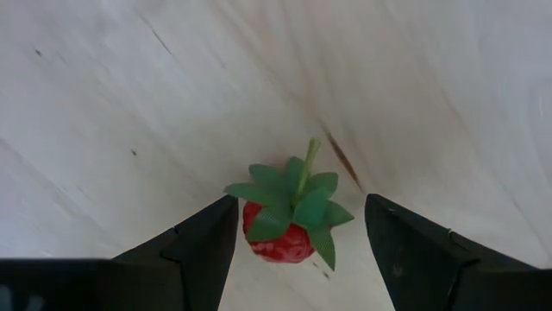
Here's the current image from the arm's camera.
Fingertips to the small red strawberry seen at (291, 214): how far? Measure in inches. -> 0.5
